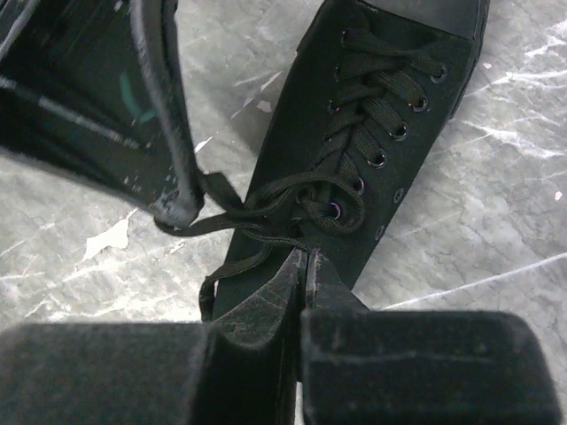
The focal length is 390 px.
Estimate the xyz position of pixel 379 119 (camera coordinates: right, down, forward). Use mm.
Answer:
(44, -42, 170)

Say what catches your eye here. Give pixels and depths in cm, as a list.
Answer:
- loose knot (299, 200): 16.9 cm

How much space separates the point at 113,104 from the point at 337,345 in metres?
0.13

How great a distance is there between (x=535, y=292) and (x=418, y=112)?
0.13m

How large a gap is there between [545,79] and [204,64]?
19.9 cm

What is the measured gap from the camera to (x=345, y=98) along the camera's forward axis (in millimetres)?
178

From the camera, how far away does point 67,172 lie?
0.14 metres

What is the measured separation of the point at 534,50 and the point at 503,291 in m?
0.14

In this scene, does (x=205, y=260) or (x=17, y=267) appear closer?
(x=205, y=260)

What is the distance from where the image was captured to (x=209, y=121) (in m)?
0.24

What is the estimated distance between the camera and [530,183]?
20.4cm

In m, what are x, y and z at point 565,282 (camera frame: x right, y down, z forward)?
(0.162, 0.040, 0.202)

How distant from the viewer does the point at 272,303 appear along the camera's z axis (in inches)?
3.69

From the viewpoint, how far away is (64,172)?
0.460ft

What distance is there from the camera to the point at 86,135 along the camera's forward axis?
13.9cm

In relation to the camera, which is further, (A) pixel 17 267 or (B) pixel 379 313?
(A) pixel 17 267

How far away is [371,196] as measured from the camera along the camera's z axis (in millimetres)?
171

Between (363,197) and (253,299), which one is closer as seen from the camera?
(253,299)
